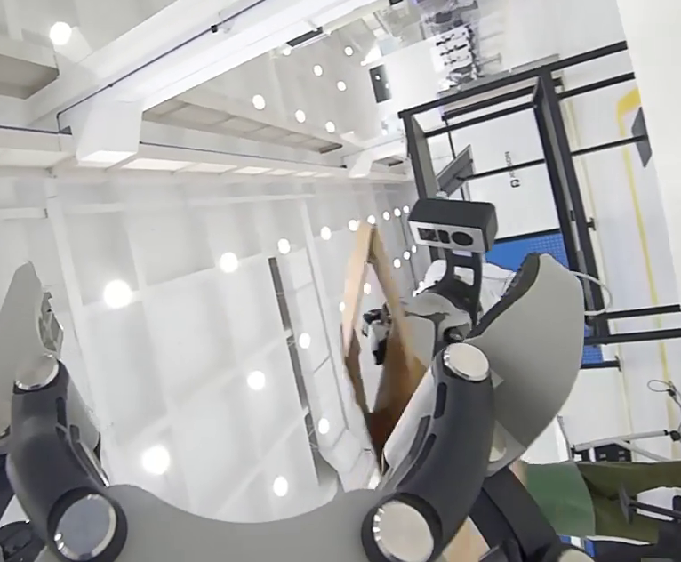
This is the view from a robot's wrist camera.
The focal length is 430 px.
[request] Which is the closer of the two, the point at x=264, y=385 or the point at x=36, y=233?
[reply] point at x=36, y=233
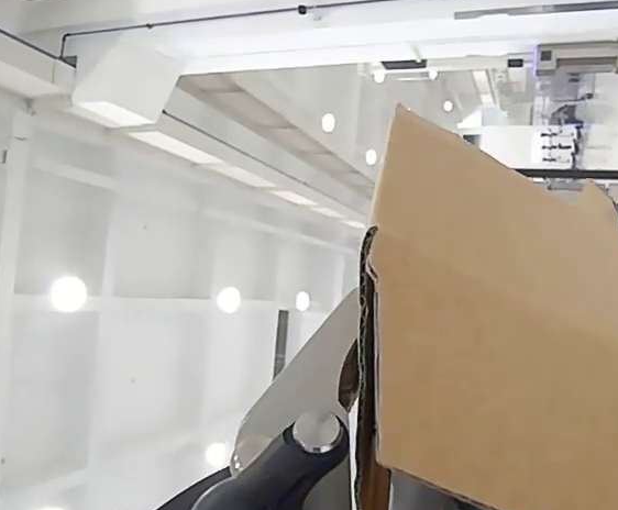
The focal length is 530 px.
[request] Which is the closer of the two, the point at x=217, y=348 or the point at x=55, y=119?
[reply] point at x=55, y=119
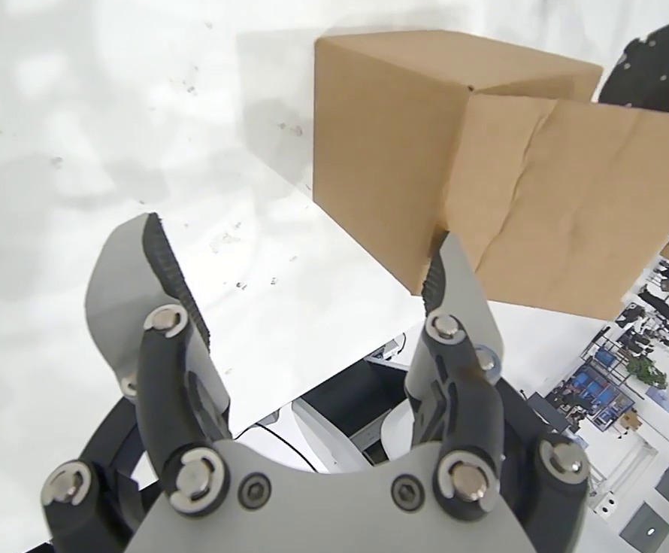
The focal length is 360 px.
[request] Which is the closer of the two, the point at x=159, y=174 or the point at x=32, y=478?
[reply] point at x=159, y=174
